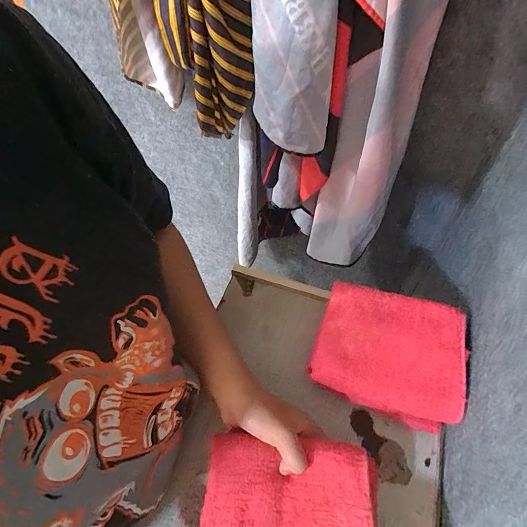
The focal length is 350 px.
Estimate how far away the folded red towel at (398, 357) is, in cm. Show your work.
Edges: (314, 343), (467, 380)
Real size ~ 18.0 cm
Apparent size = sqrt((467 - 314)**2 + (380 - 343)**2) = 157 px
Distance from the camera = focal length * real size / apparent size = 350 * 18.0 / 157 = 40.1 cm
